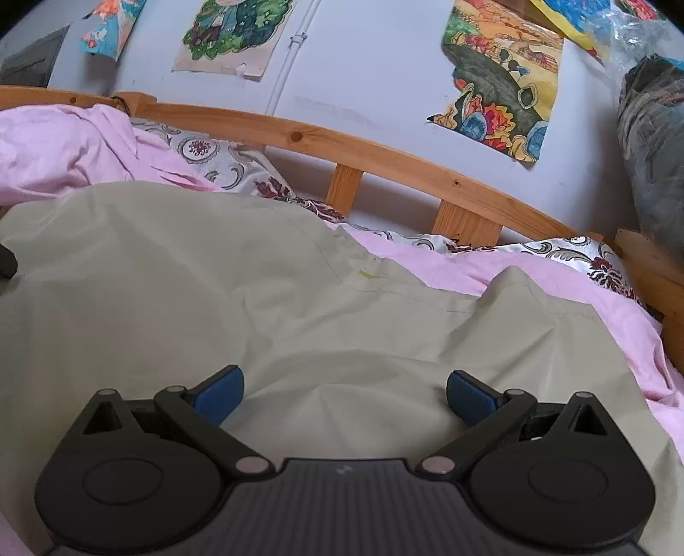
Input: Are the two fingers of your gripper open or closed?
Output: Open, spread apart
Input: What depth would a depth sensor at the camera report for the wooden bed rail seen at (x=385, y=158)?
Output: 47.2 centimeters
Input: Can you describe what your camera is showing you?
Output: I'm looking over my gripper at a bed with a wooden frame and some pink and patterned bedding. Colourful pictures hang on the pale wall behind it, and a large piece of beige fabric is spread out in front of me.
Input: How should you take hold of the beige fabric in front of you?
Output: I should pinch a raised fold gently and lift it slowly so the fabric doesn't snag or stretch.
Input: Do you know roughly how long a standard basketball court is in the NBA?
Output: An NBA basketball court is 94 feet long, or about 28.7 metres.
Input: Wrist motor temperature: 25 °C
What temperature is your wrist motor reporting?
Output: My wrist motor is reporting 25 °C.
